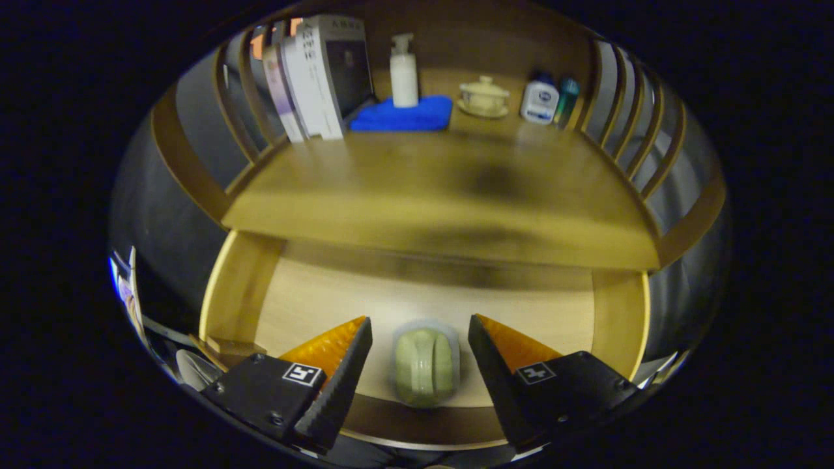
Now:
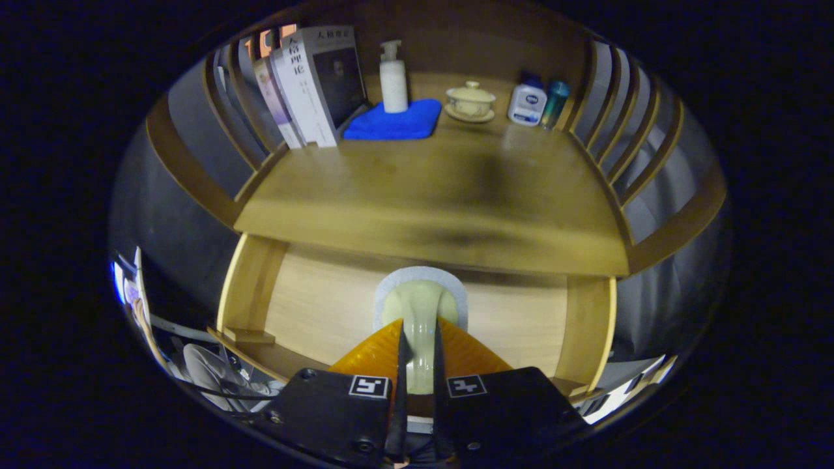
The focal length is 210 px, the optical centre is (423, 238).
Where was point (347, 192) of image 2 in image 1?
[352, 183]
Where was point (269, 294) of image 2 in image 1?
[260, 300]
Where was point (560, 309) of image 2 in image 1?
[586, 313]
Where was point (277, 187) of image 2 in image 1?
[273, 180]
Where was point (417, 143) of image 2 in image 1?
[429, 136]
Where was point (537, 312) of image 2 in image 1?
[562, 318]
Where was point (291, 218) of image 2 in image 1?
[287, 212]
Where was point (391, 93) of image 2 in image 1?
[402, 87]
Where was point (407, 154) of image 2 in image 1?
[419, 146]
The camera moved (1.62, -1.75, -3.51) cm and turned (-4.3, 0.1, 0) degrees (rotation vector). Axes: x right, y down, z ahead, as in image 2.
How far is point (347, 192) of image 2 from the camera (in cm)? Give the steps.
Match in image 1: (352, 183)
Lens distortion: too large to triangulate
Depth by eye ≈ 23.1 cm
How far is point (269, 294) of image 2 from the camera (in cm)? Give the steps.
Match in image 1: (260, 300)
Lens distortion: too large to triangulate
Depth by eye ≈ 26.0 cm
